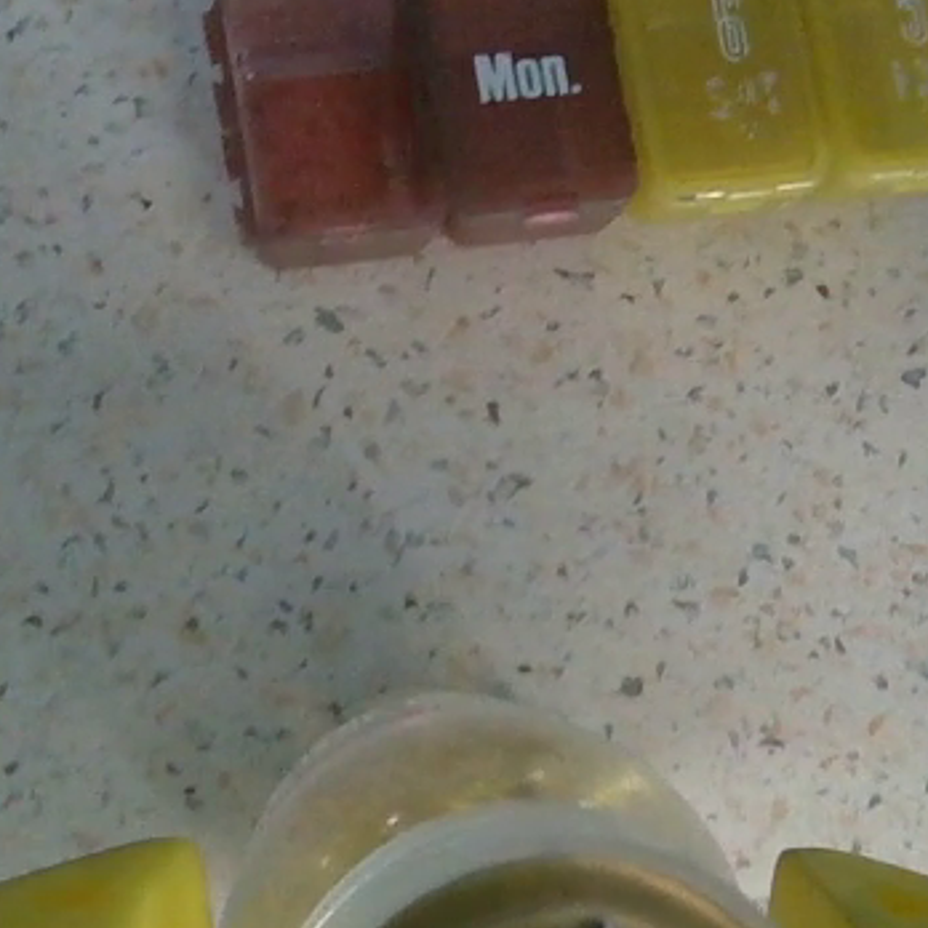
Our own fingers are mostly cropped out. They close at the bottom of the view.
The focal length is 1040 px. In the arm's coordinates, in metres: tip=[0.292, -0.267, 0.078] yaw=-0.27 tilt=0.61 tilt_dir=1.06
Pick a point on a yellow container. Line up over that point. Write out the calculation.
Yellow container: at (894, 1)
Where the gripper would land: (486, 902)
Offset right in the picture: about 0.066 m
Offset up in the picture: about 0.118 m
Picture right, in the arm's axes = (cos(yaw), sin(yaw)) = (cos(-0.27), sin(-0.27)) = (0.964, -0.267)
Picture up, in the arm's axes = (-sin(yaw), cos(yaw)) = (0.267, 0.964)
Move = offset right * picture right + offset up * picture up = 0.066 * (0.964, -0.267) + 0.118 * (0.267, 0.964) = (0.095, 0.096) m
New position = tip + move = (0.292, -0.267) + (0.095, 0.096) = (0.387, -0.171) m
Length of the move = sqrt(0.095^2 + 0.096^2) = 0.135 m
Already lined up (within 0.02 m)? 0.135 >= 0.02, so no
